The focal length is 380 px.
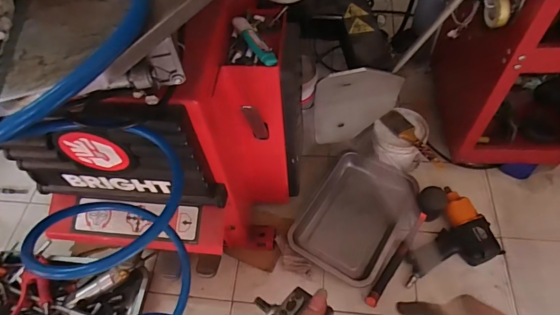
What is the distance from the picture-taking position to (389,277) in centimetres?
84.9

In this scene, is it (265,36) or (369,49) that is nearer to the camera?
(265,36)

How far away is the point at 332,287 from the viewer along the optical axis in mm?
851

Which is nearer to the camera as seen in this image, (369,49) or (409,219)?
(369,49)

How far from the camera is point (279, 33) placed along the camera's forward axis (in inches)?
23.77

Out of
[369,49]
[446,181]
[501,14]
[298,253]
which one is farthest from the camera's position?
[446,181]

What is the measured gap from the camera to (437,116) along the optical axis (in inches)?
42.25

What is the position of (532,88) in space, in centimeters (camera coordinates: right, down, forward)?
(68.2, -18.5, 104.1)

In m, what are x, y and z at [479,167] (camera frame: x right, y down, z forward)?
(0.514, 0.026, 0.991)

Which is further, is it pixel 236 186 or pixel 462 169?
pixel 462 169

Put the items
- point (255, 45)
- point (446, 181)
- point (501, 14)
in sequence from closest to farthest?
point (255, 45) < point (501, 14) < point (446, 181)

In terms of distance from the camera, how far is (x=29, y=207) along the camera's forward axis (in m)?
1.038

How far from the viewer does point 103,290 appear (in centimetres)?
81.7

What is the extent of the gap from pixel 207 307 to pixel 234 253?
13.3 centimetres

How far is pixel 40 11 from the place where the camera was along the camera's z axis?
0.991 ft

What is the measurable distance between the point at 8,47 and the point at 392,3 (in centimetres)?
136.1

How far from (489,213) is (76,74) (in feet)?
3.123

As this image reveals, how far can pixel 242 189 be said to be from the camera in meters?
0.807

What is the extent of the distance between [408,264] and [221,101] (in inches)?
22.31

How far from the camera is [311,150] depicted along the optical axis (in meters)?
1.016

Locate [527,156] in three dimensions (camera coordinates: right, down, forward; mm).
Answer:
(585, -2, 908)

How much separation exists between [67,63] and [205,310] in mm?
711

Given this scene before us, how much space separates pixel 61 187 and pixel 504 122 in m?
1.016
